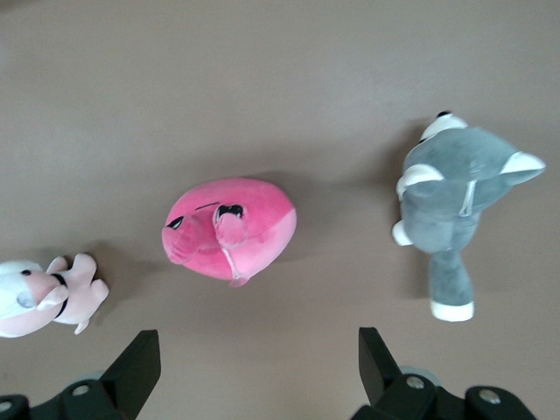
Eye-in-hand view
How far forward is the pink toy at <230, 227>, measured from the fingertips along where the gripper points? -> approx. 8.2in
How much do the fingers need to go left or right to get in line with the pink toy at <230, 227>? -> left 1.7in
